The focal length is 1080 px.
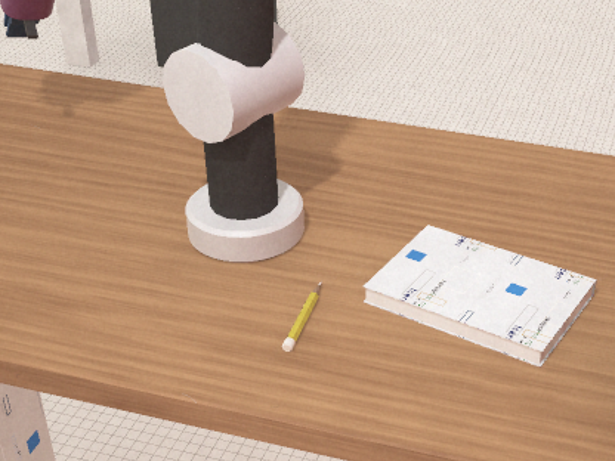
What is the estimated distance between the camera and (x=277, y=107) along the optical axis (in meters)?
0.973

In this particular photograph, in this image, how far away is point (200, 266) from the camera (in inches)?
39.95

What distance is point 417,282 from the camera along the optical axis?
951 millimetres

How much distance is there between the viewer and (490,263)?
3.190 feet

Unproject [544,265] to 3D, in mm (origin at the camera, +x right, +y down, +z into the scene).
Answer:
(214, 31, 967)

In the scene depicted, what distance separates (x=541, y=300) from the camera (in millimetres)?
923

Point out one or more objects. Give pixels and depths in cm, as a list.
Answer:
- pencil (300, 319): 92.8 cm
- book (482, 294): 93.3 cm

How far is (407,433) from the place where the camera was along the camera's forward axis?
32.21 inches

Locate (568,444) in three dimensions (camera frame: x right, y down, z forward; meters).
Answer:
(0.196, 0.161, 0.801)

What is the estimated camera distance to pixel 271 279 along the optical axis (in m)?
0.993

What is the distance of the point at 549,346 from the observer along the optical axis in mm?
886
